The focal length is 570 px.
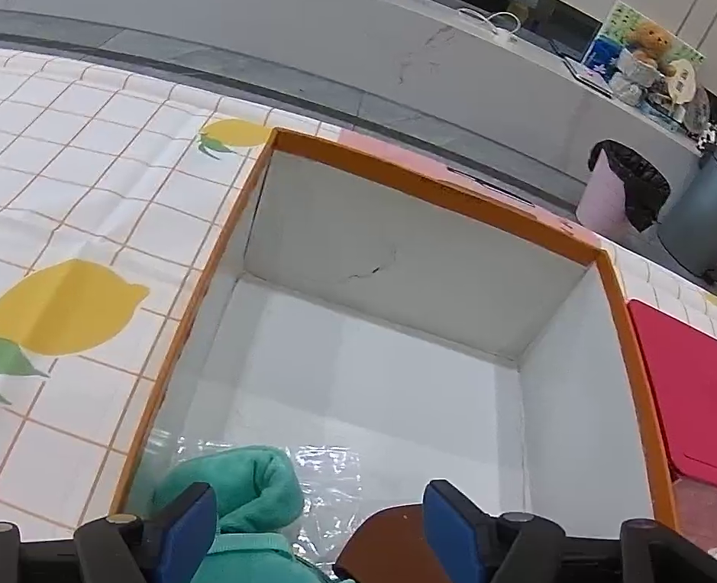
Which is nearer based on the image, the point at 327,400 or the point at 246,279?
the point at 327,400

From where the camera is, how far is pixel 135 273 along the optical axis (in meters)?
0.343

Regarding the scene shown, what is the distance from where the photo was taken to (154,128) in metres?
0.463

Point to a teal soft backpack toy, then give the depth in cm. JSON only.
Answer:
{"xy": [256, 512], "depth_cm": 22.9}

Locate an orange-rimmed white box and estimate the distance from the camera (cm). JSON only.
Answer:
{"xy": [608, 283], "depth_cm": 31.1}

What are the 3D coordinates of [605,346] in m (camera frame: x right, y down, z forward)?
(0.137, 0.028, 0.295)

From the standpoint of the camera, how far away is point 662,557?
78 millimetres

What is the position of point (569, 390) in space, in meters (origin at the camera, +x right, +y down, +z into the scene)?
(0.126, 0.056, 0.319)

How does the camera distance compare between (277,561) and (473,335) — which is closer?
(277,561)

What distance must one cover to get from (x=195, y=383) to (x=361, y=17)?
1.500m

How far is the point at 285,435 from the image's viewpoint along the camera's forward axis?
0.981ft

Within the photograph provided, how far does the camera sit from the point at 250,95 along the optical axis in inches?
57.16

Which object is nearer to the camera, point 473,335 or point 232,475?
point 232,475

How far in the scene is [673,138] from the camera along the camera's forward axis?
162.0cm

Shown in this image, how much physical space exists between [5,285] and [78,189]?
4.21 inches

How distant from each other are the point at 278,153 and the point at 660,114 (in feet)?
5.886

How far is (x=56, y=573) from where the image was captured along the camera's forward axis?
0.253 feet

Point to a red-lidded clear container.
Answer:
(706, 405)

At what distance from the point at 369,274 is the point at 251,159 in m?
0.179

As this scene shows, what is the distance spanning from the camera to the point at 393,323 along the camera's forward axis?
1.255 ft
